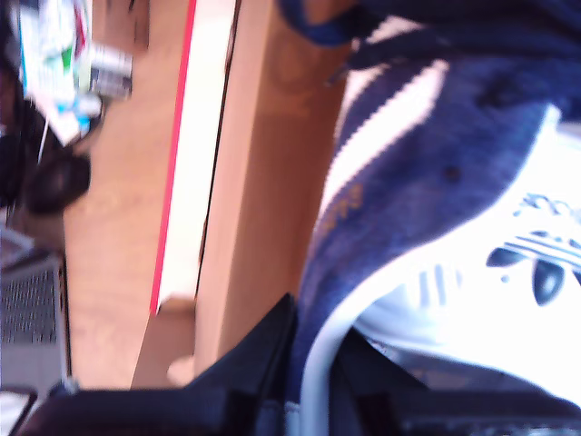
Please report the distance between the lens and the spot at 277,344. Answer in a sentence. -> The z-distance from the camera to the spot at 277,344 is 9.6 cm.
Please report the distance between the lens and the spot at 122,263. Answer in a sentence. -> The z-distance from the camera to the spot at 122,263 is 52.4 cm.
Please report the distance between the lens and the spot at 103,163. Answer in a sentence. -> The z-distance from the camera to the spot at 103,163 is 57.4 cm.
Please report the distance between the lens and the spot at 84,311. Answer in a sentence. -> The z-distance from the camera to the spot at 84,311 is 58.9 cm.
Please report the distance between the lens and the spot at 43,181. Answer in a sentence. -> The z-distance from the camera to the spot at 43,181 is 59.6 cm.
